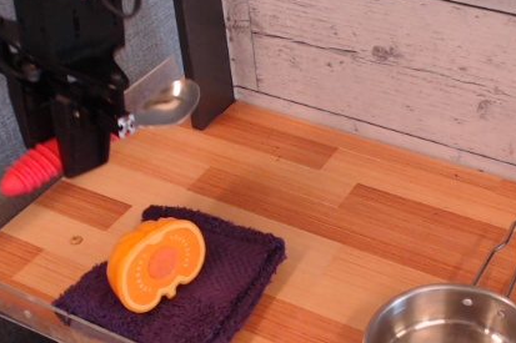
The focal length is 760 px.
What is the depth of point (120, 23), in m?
0.397
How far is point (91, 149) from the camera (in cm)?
41.3
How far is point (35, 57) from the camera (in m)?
0.379
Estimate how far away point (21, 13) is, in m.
0.372
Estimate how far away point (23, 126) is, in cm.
41.6
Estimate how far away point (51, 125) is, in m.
0.426
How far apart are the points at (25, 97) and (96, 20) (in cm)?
6.0
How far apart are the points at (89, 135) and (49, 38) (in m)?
0.056
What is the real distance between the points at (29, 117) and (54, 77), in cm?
2.7
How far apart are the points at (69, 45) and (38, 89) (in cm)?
4.2
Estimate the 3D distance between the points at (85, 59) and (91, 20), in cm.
1.9
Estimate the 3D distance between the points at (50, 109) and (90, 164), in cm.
3.9
